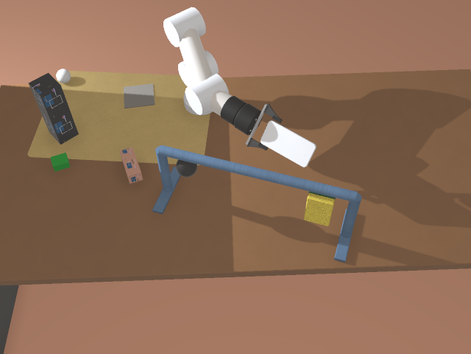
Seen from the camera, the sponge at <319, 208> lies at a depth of 1.4 m.
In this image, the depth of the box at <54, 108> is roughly 1.6 m.
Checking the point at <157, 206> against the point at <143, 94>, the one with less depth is the point at <157, 206>.
